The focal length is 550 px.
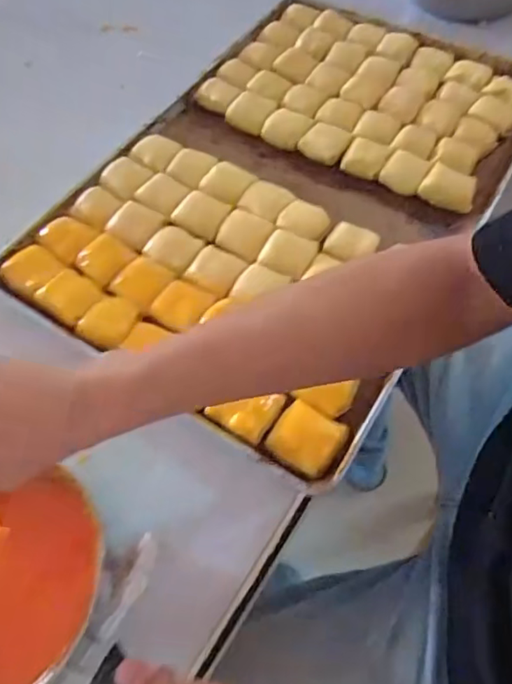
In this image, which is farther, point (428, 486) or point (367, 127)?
point (428, 486)

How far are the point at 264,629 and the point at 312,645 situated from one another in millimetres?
40

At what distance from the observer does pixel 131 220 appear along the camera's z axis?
1.836 ft

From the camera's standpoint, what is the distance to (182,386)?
1.019 ft

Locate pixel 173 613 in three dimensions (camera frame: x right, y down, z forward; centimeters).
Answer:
(-5.9, 19.7, 42.8)

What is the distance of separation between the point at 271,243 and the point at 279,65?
277 millimetres

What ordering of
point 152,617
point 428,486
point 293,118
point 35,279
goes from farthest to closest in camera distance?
point 428,486
point 293,118
point 35,279
point 152,617

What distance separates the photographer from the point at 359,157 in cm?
59.1

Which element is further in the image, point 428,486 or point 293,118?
point 428,486

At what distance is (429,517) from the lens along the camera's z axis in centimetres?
102.9

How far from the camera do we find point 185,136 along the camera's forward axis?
2.054ft

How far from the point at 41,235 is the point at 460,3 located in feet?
2.127

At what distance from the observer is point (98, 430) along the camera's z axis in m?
0.297

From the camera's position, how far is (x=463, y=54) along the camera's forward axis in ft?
2.236

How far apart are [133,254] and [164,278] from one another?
0.156ft

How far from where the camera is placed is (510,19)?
78.1cm

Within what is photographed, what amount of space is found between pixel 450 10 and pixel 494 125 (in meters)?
0.252

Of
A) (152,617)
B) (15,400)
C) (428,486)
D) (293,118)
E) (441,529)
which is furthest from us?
(428,486)

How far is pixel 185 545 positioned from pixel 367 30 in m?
0.645

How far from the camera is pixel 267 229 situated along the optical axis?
555mm

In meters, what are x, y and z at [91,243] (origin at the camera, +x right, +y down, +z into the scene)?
(-0.163, -0.102, 0.554)

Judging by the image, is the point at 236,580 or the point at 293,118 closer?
the point at 236,580

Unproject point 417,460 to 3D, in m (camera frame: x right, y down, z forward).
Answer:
(0.306, 0.215, 1.042)
